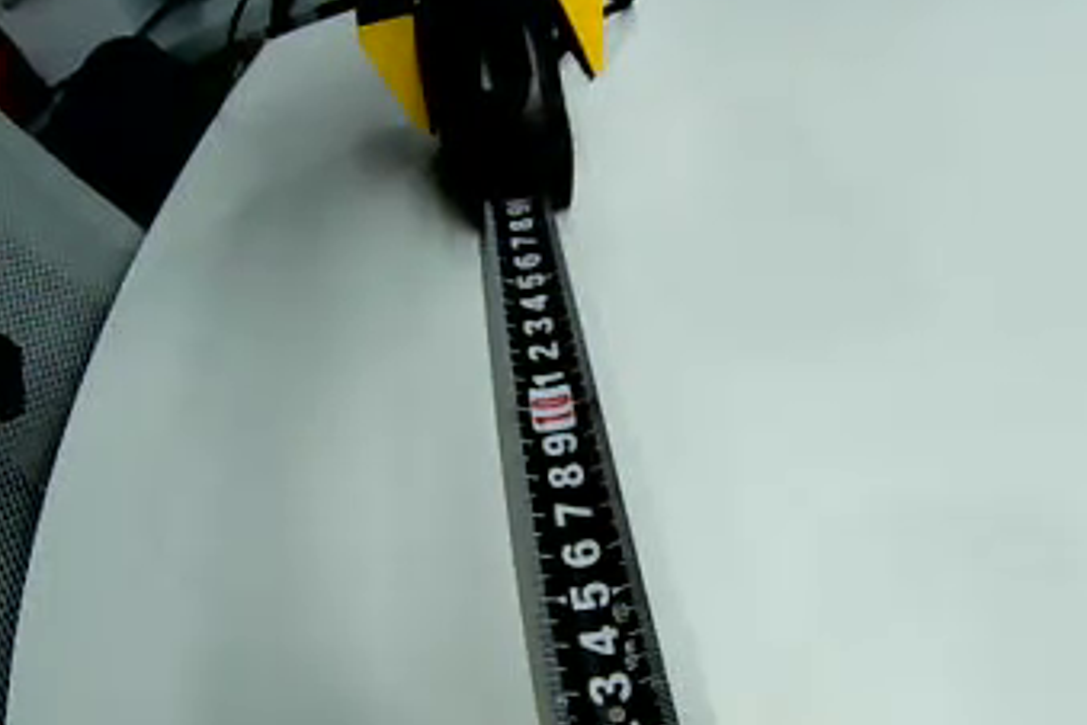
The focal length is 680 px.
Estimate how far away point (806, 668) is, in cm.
13.7
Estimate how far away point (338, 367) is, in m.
0.200
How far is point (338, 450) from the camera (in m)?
0.181
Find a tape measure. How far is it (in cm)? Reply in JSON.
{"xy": [610, 720], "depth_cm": 12.2}
